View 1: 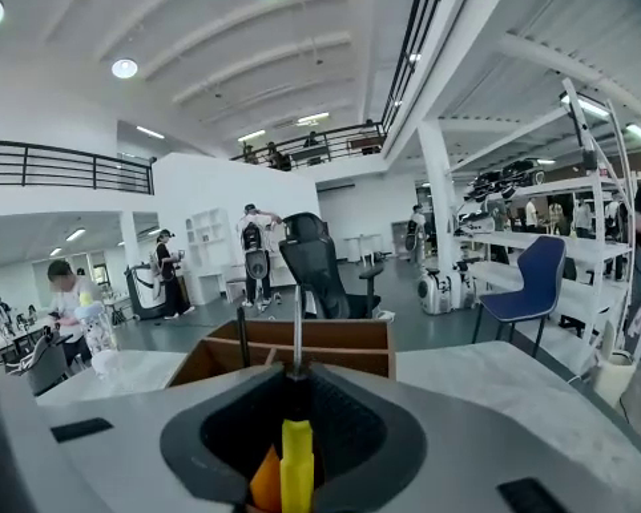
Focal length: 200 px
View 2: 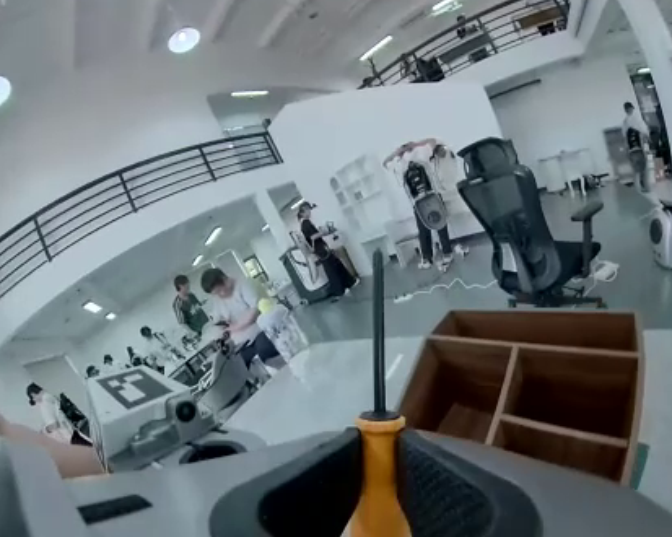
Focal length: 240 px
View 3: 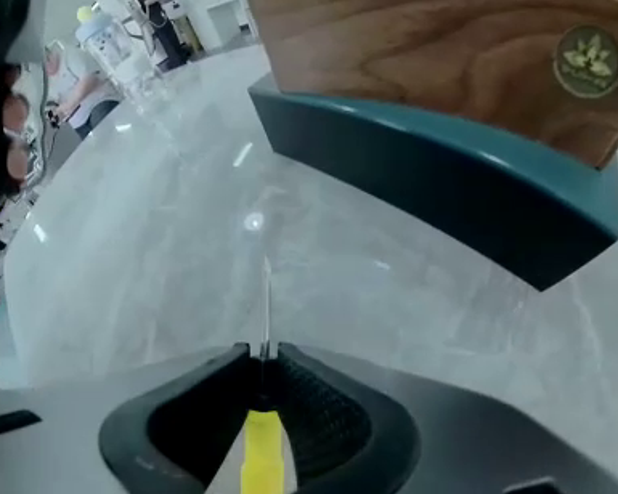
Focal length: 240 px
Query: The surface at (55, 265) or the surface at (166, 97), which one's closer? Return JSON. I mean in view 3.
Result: {"result": "surface at (55, 265)"}
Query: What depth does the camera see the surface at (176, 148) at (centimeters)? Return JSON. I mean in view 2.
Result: {"result_cm": 383}
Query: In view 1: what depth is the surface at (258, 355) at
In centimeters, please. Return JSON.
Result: {"result_cm": 16}
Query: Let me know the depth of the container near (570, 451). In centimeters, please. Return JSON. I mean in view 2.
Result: {"result_cm": 9}
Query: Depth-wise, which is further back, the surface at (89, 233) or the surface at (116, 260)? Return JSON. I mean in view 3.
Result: {"result": "surface at (89, 233)"}
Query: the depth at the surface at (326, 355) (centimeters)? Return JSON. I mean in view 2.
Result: {"result_cm": 73}
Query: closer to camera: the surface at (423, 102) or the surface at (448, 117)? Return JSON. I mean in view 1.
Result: {"result": "surface at (423, 102)"}
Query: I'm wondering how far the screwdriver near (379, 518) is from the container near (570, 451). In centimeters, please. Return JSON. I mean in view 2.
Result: {"result_cm": 14}
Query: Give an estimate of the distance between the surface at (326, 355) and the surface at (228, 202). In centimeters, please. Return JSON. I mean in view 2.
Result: {"result_cm": 416}
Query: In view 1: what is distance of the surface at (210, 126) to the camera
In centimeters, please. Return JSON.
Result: {"result_cm": 497}
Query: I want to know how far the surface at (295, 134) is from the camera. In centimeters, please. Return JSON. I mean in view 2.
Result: {"result_cm": 427}
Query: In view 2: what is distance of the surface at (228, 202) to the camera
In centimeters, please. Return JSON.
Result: {"result_cm": 419}
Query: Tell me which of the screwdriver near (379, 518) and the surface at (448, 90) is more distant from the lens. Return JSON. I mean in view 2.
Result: {"result": "surface at (448, 90)"}
